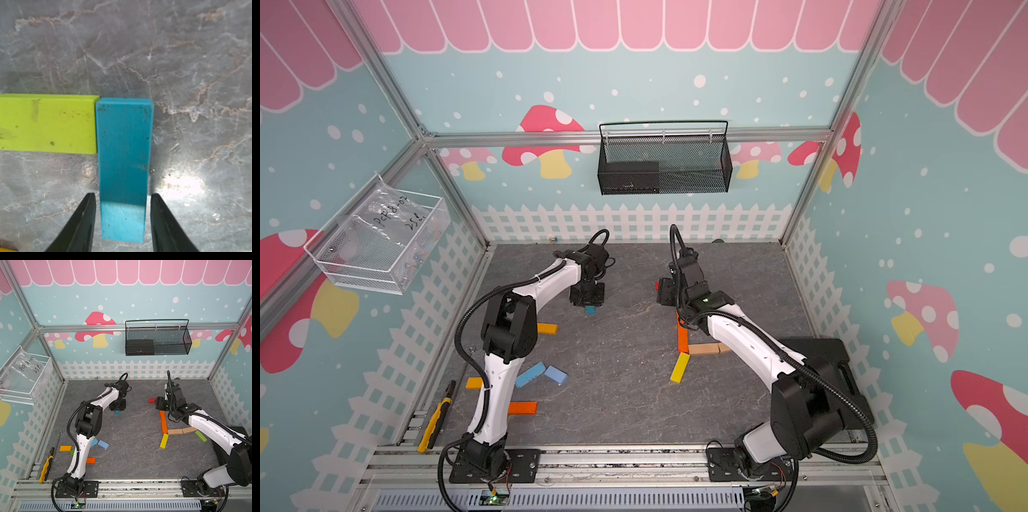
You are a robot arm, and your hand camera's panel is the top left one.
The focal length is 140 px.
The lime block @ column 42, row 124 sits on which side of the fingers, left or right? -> Easy: left.
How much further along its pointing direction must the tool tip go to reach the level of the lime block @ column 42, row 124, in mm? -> Roughly 5 millimetres ahead of the tips.
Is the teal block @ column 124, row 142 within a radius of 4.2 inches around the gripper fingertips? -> yep
